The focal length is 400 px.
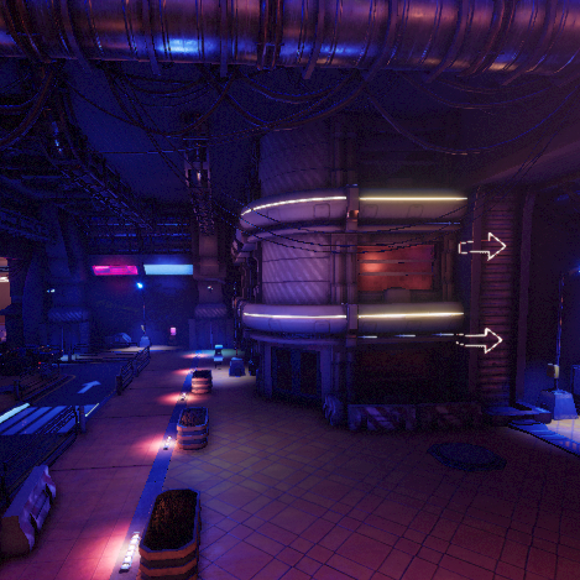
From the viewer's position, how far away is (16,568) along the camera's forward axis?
6.95 metres

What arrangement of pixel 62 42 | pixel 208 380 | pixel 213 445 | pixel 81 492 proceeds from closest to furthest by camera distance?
1. pixel 62 42
2. pixel 81 492
3. pixel 213 445
4. pixel 208 380

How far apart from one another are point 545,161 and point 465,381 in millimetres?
8572

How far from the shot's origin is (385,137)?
1789 centimetres

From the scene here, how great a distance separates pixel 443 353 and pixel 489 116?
935cm

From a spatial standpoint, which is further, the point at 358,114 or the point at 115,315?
the point at 115,315

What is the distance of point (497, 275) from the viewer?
17.3 metres

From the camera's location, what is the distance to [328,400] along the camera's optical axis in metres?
16.4

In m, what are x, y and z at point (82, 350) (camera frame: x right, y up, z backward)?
(-18.30, -5.39, -33.02)

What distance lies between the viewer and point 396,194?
54.8 feet

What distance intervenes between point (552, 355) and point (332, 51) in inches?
621

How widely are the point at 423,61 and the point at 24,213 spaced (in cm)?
3291

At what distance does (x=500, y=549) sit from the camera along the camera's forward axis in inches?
316

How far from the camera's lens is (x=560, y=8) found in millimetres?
9670

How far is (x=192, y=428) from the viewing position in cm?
1273

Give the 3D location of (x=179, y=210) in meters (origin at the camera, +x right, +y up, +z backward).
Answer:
(-9.65, 6.70, -34.37)

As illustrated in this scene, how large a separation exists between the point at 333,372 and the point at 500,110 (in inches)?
451

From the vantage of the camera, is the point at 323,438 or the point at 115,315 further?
the point at 115,315

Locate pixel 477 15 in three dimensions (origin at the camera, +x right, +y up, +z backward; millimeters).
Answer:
(3933, 5761, -9376)

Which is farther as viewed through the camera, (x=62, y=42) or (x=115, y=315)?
(x=115, y=315)

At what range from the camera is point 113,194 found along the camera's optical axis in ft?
61.8

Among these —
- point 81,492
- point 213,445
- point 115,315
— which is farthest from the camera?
point 115,315

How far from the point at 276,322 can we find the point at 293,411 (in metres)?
4.05
